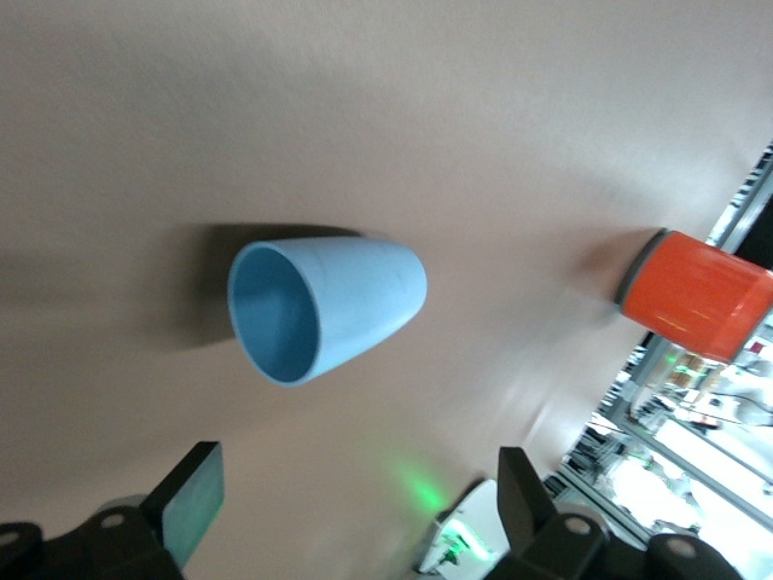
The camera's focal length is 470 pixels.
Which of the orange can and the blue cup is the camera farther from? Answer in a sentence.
Comparing the blue cup and the orange can, the more distant object is the orange can.
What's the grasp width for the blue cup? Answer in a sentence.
To grasp the blue cup, the gripper must open about 7.0 cm.
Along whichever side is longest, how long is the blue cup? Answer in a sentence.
The longest side of the blue cup is approximately 11.6 cm.
